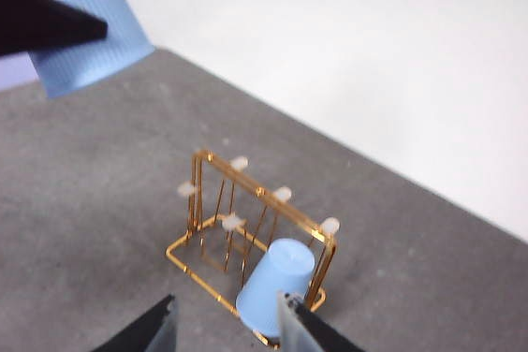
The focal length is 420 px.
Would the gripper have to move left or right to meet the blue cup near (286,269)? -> Right
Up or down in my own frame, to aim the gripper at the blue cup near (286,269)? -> Down
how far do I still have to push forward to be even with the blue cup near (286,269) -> 30.0 centimeters
